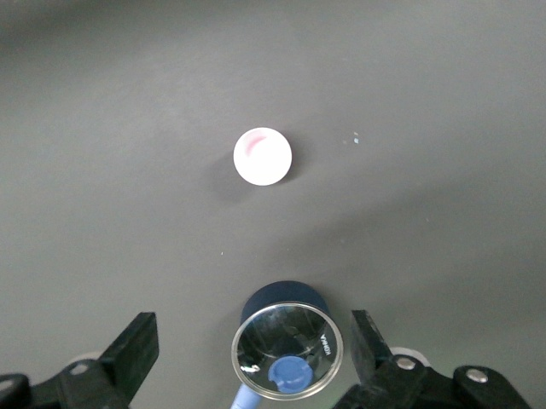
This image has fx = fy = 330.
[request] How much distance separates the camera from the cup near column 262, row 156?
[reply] 49.3 centimetres
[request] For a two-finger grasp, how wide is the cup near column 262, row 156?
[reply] 8.1 centimetres
